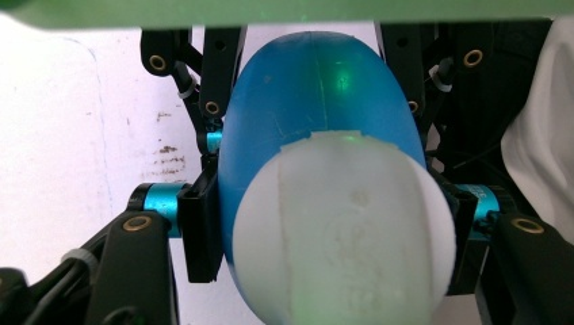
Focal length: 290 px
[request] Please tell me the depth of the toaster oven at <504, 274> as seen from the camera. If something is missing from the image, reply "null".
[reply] null
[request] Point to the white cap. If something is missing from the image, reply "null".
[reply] <343, 229>
